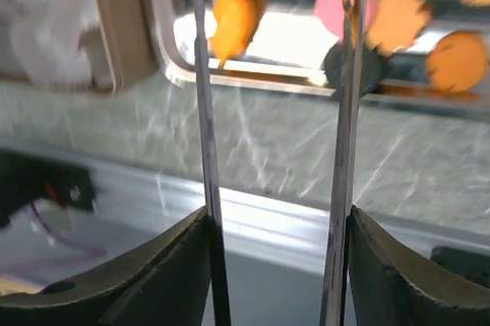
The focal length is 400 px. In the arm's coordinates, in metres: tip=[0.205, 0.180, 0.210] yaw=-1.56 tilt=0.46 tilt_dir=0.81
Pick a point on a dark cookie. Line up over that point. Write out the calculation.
Dark cookie: pixel (371, 70)
Going straight down, the gripper lands at: (372, 66)
Offset right in the image: about 0.000 m
Offset up in the image: about -0.003 m
Image right, in the arm's axes = (cos(yaw), sin(yaw)) = (cos(-1.56), sin(-1.56)) = (0.011, -1.000)
Image up, in the arm's axes = (-sin(yaw), cos(yaw)) = (1.000, 0.011)
Move = offset right * image right + offset up * image up = 0.000 * (0.011, -1.000) + (-0.003) * (1.000, 0.011) = (-0.003, 0.000) m
Goal = tip + move = (0.205, 0.180) + (-0.003, 0.000) = (0.202, 0.180) m
Distance to move = sqrt((-0.003)^2 + 0.000^2) = 0.003 m
Lined up to begin with (within 0.02 m)? 0.003 < 0.02, so yes
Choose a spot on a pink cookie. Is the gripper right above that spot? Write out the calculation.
Pink cookie: pixel (333, 11)
Going straight down, the gripper lands at: (372, 66)
Offset right in the image: about -0.032 m
Offset up in the image: about 0.036 m
Image right, in the arm's axes = (cos(yaw), sin(yaw)) = (cos(-1.56), sin(-1.56)) = (0.011, -1.000)
Image up, in the arm's axes = (-sin(yaw), cos(yaw)) = (1.000, 0.011)
Move = offset right * image right + offset up * image up = -0.032 * (0.011, -1.000) + 0.036 * (1.000, 0.011) = (0.036, 0.032) m
Goal = tip + move = (0.205, 0.180) + (0.036, 0.032) = (0.241, 0.212) m
Distance to move = sqrt(0.036^2 + 0.032^2) = 0.048 m
Lined up (within 0.02 m)? 0.048 >= 0.02, so no
